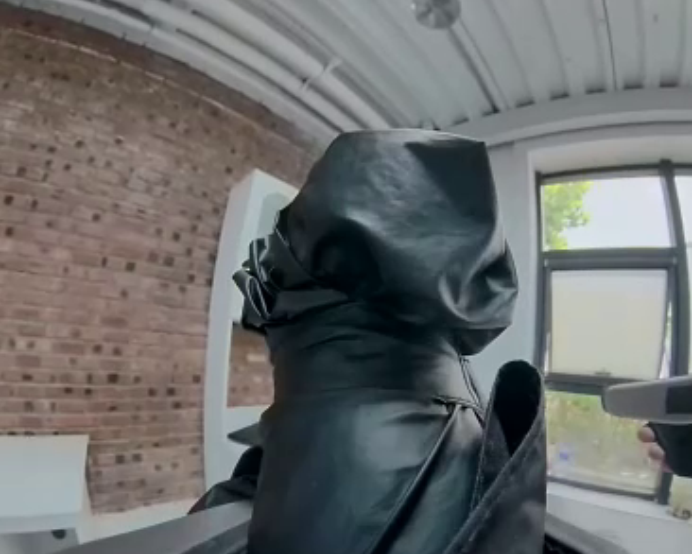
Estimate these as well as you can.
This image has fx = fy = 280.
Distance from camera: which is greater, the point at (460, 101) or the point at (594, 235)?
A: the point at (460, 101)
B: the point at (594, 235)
A
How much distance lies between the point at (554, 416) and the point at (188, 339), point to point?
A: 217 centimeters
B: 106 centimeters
A
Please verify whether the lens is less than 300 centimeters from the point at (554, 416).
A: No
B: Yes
B
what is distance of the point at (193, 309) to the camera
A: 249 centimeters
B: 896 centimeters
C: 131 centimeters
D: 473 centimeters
C
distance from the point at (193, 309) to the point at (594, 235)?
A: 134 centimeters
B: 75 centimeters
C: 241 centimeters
C
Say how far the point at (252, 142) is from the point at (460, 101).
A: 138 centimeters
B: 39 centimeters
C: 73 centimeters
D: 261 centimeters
A
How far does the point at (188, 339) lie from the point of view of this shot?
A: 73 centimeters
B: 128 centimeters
B
